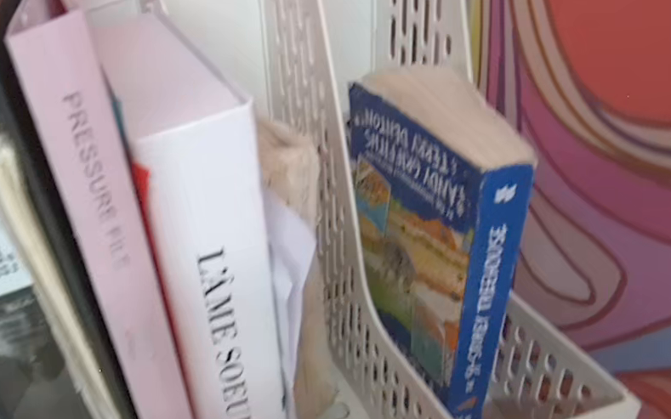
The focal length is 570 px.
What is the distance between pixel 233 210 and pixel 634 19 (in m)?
0.242

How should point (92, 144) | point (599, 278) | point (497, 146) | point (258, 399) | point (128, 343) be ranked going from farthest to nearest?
point (599, 278)
point (497, 146)
point (258, 399)
point (128, 343)
point (92, 144)

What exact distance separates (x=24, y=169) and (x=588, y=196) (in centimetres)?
34.7

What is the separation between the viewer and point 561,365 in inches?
14.30

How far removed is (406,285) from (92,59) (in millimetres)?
271

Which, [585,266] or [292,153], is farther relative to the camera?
[585,266]

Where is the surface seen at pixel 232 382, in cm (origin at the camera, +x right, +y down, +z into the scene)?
(-4.4, 7.1, 24.7)

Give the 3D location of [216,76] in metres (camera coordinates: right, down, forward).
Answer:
(-0.045, -0.046, 0.220)

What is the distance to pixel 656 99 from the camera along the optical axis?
0.354 metres

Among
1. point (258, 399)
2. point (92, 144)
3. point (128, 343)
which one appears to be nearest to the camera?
point (92, 144)

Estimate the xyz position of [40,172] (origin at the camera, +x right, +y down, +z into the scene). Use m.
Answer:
(-0.084, -0.012, 0.154)

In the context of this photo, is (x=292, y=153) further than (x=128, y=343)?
Yes

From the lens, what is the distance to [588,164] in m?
0.406

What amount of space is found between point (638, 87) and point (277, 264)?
224 millimetres

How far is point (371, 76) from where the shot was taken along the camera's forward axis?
383mm

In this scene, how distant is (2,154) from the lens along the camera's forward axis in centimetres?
14.9

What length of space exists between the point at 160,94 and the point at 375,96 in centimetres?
17.9

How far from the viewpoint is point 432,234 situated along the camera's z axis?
1.111ft

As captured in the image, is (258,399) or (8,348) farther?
(258,399)

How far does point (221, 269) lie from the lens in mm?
218

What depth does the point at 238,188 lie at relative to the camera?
20.7cm

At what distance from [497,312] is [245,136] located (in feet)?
0.606

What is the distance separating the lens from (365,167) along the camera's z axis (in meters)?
0.401
